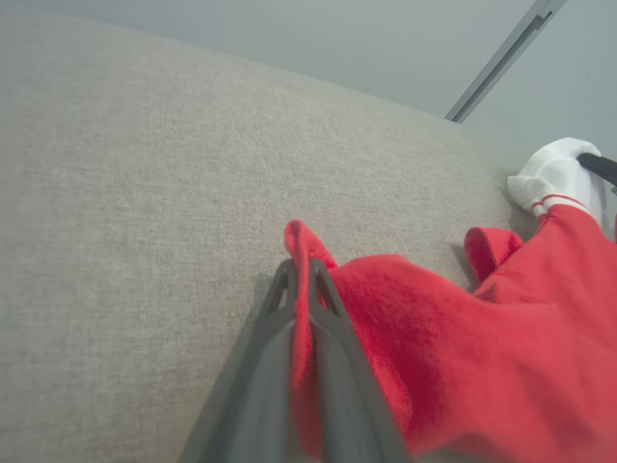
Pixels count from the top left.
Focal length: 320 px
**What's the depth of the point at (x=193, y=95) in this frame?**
190 millimetres

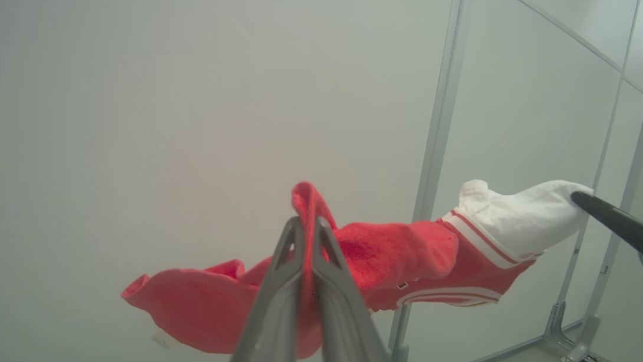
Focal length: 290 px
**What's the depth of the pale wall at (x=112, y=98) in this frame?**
306 millimetres

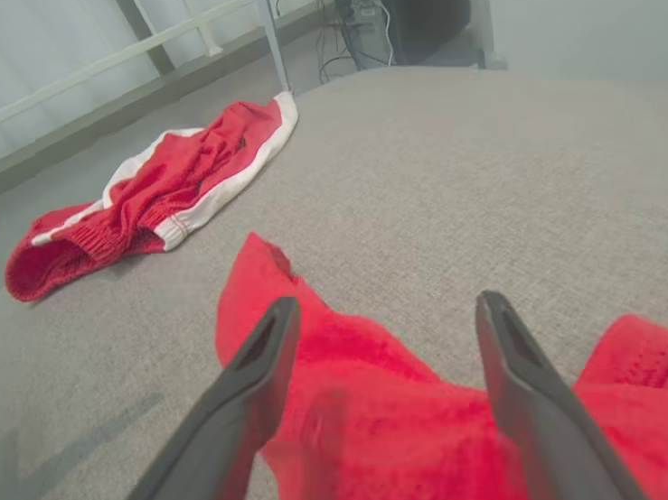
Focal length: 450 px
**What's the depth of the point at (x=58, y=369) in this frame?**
270 millimetres

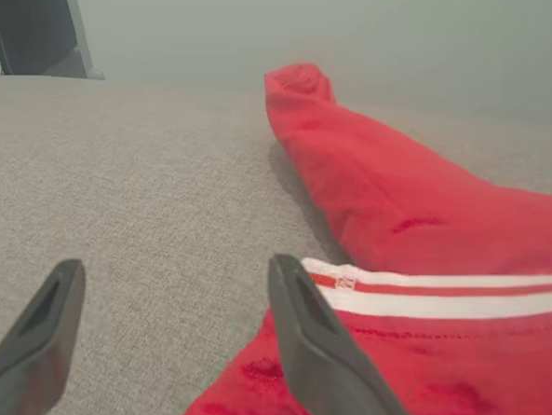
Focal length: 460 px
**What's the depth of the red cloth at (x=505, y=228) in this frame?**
152 millimetres

